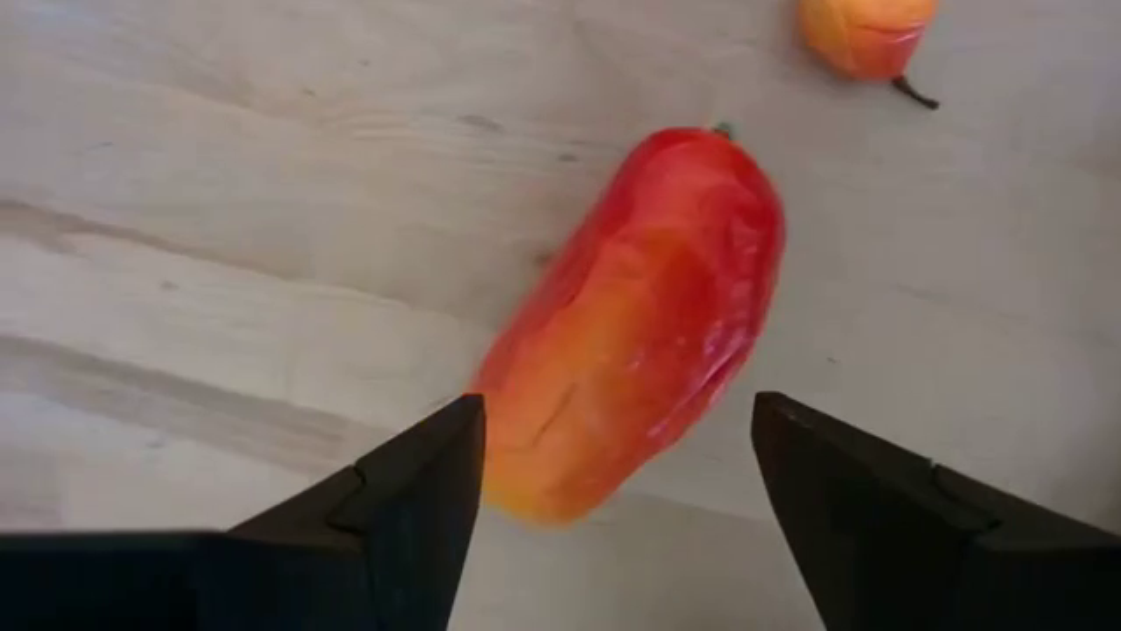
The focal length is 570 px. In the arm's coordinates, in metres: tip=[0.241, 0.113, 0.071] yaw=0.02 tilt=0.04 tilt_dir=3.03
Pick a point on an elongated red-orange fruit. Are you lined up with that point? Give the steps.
Elongated red-orange fruit: at (634, 323)
Where the gripper would land: (610, 348)
Gap right in the image ~ 0.005 m
Gap up in the image ~ 0.006 m
Image right, in the arm's axes = (cos(yaw), sin(yaw)) = (cos(0.02), sin(0.02)) = (1.000, 0.020)
Image up, in the arm's axes = (-sin(yaw), cos(yaw)) = (-0.020, 1.000)
Move = gap right * image right + gap up * image up = 0.005 * (1.000, 0.020) + 0.006 * (-0.020, 1.000) = (0.005, 0.006) m
Goal = tip + move = (0.241, 0.113) + (0.005, 0.006) = (0.246, 0.119) m
Distance to move = sqrt(0.005**2 + 0.006**2) = 0.008 m
Lined up (within 0.02 m)? 0.008 < 0.02, so yes
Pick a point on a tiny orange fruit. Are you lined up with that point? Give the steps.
Tiny orange fruit: at (866, 35)
Where the gripper would land: (610, 348)
Gap right in the image ~ 0.065 m
Gap up in the image ~ 0.074 m
Image right, in the arm's axes = (cos(yaw), sin(yaw)) = (cos(0.02), sin(0.02)) = (1.000, 0.020)
Image up, in the arm's axes = (-sin(yaw), cos(yaw)) = (-0.020, 1.000)
Move = gap right * image right + gap up * image up = 0.065 * (1.000, 0.020) + 0.074 * (-0.020, 1.000) = (0.064, 0.075) m
Goal = tip + move = (0.241, 0.113) + (0.064, 0.075) = (0.305, 0.188) m
Distance to move = sqrt(0.064**2 + 0.075**2) = 0.099 m
Lined up (within 0.02 m)? 0.099 >= 0.02, so no
